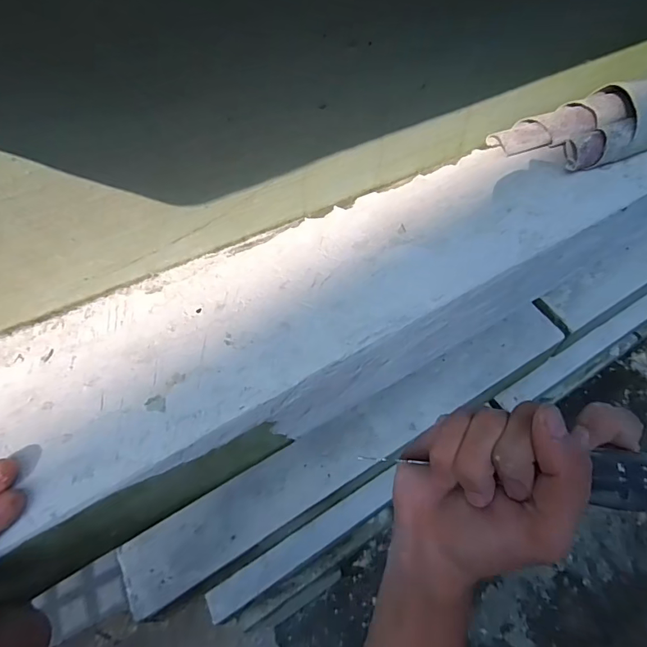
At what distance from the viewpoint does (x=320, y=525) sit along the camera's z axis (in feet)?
2.21

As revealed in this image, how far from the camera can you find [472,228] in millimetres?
258

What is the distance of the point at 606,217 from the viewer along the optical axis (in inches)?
10.47

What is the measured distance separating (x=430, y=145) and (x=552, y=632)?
1513 millimetres

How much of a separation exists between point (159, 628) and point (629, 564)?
1399 millimetres

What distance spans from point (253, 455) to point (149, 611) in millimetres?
258

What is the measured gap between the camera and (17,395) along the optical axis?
0.701 ft

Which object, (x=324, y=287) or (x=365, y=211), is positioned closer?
(x=324, y=287)

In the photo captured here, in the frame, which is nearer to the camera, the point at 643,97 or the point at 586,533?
the point at 643,97

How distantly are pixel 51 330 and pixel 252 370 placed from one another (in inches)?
4.07

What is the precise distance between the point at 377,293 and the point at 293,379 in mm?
65

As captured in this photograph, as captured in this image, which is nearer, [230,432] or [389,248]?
[230,432]

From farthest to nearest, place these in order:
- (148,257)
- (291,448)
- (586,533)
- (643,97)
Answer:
(586,533) → (291,448) → (643,97) → (148,257)

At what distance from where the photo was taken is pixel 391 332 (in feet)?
0.75

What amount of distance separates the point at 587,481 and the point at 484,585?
1384 mm

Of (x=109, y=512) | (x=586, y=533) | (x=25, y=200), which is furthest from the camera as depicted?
(x=586, y=533)

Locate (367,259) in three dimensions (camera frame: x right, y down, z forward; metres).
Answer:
(0.026, -0.038, 0.250)

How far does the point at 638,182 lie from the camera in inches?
10.83

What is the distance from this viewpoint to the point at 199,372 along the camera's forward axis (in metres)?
0.22

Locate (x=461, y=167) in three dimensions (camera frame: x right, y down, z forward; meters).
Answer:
(0.095, -0.107, 0.286)

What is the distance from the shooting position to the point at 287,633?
1.31m

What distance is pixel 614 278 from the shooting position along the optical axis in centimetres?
57.2

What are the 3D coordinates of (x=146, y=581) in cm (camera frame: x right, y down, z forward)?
(-15.3, 22.4, 42.1)
